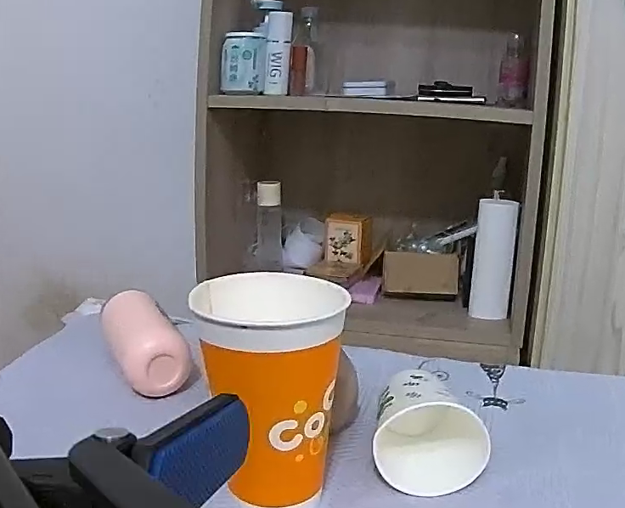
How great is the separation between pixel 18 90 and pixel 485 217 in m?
1.14

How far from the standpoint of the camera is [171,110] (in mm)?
1288

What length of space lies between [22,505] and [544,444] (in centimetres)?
42.7

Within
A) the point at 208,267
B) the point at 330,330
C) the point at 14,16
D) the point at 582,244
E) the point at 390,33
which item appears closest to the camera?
the point at 330,330

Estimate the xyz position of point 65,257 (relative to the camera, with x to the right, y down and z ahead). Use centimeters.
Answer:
(-60.0, 0.9, 144.3)

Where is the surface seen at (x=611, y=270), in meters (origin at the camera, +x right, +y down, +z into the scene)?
(0.366, 0.021, 0.716)

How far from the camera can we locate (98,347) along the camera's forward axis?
0.58 m

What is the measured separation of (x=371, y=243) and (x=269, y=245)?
18.4cm

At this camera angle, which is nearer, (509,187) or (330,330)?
(330,330)

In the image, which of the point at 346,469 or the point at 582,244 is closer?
the point at 346,469

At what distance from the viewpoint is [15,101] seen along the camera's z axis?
1385mm

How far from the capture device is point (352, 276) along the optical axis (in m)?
1.01

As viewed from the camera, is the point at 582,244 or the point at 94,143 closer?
the point at 582,244

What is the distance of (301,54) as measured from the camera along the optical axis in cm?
91.1

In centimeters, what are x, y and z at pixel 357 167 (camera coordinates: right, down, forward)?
(7.9, -15.4, 112.3)

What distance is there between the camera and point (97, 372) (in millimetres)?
533

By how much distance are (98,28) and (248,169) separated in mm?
566

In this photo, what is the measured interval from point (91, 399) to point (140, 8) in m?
1.01

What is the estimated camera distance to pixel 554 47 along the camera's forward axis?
741mm

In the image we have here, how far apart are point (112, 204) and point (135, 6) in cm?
43.2

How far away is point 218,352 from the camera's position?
1.063ft

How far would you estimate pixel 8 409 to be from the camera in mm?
462

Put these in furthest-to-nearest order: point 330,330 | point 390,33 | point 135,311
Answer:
1. point 390,33
2. point 135,311
3. point 330,330
